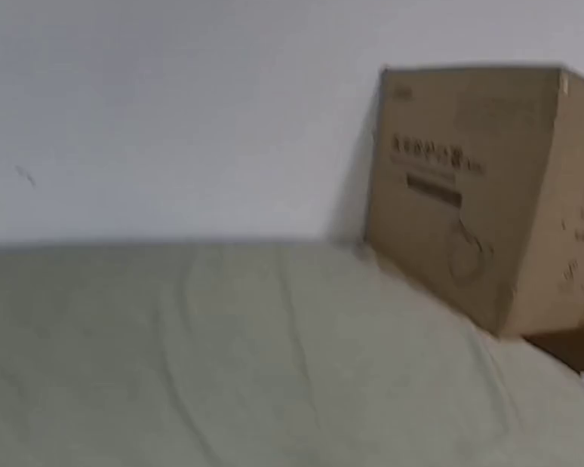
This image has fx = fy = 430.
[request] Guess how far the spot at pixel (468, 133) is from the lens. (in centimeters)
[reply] 82.6 cm or so.
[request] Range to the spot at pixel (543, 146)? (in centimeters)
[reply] The depth is 64.2 cm.
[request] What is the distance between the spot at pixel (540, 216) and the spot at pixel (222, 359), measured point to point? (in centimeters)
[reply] My estimate is 57.1 cm.
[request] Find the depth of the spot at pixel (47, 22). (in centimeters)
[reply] Maybe 83.5 cm.
